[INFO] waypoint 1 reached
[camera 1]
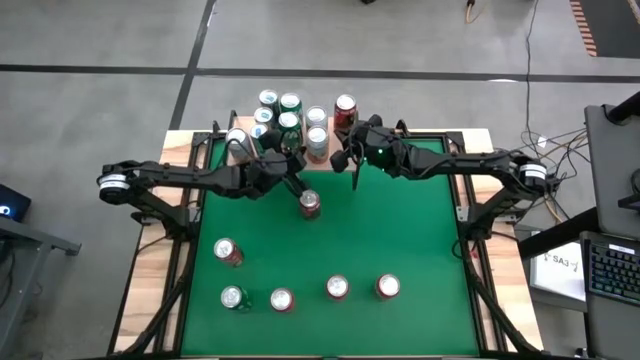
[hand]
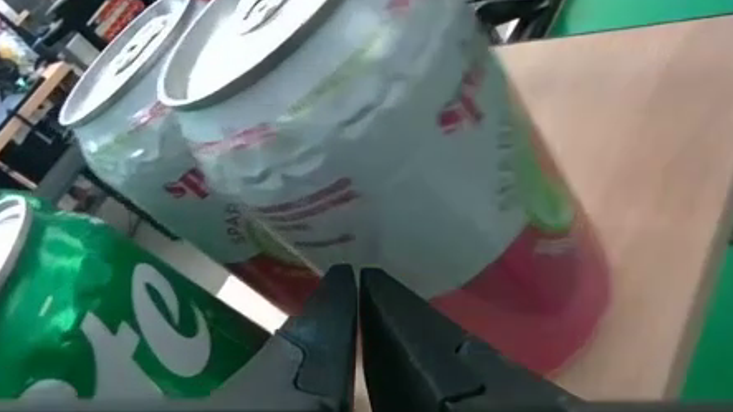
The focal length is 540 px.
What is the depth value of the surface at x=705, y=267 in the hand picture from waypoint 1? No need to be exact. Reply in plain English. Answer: About 151 mm.
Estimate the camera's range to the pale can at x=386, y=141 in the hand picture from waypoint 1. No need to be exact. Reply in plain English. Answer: Approximately 92 mm.
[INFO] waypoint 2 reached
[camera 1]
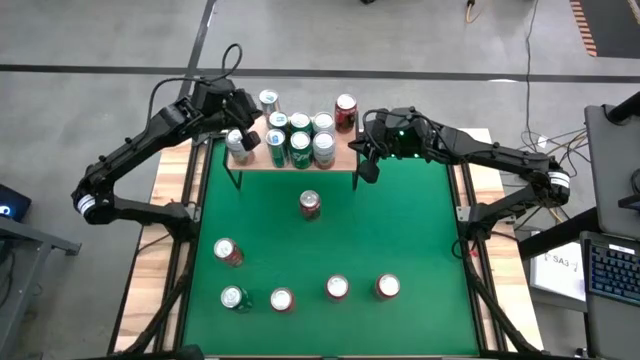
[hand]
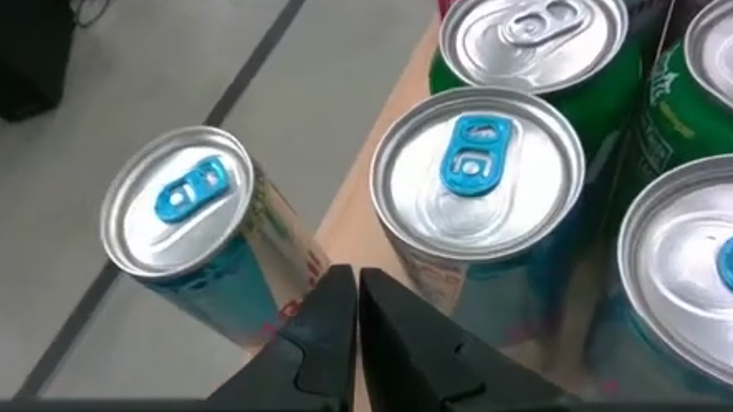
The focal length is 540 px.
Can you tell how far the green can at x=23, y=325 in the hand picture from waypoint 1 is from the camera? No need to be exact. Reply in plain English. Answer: 97 mm or so.
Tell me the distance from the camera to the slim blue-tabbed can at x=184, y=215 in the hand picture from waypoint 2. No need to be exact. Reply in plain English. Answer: The slim blue-tabbed can at x=184, y=215 in the hand picture from waypoint 2 sits about 150 mm away.
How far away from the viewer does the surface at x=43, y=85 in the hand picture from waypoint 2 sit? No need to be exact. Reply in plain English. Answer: Looks like 1932 mm.
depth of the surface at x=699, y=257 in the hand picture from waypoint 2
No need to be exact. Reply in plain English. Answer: Estimated at 114 mm.
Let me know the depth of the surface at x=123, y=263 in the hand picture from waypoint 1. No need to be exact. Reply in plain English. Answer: The depth is 117 mm.
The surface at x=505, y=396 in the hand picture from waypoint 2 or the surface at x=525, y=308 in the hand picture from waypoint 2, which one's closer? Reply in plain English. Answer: The surface at x=505, y=396 in the hand picture from waypoint 2 is nearer.
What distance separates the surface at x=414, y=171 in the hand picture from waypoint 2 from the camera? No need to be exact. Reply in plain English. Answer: Roughly 138 mm from the viewpoint.
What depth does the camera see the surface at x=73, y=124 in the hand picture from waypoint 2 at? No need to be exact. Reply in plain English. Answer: Roughly 1910 mm from the viewpoint.
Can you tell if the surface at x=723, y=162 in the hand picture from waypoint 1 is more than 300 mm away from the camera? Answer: no
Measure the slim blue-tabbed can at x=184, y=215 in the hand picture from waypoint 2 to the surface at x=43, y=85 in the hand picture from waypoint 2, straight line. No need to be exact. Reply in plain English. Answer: About 2197 mm.
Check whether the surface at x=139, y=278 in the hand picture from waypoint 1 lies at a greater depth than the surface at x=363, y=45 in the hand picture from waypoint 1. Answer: yes
